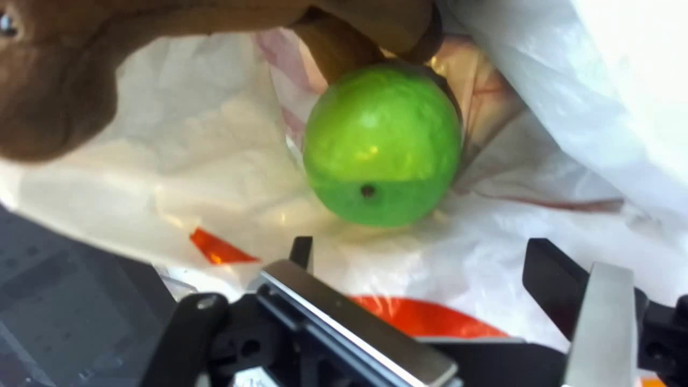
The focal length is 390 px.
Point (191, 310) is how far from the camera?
about 97mm
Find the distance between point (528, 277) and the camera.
about 160mm
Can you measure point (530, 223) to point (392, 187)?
about 69mm
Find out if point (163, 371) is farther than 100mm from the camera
no
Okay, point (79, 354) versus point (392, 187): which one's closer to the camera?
point (392, 187)
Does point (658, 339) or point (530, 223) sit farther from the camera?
point (530, 223)
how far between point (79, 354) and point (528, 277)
about 1004mm
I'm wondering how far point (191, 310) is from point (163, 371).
about 21mm
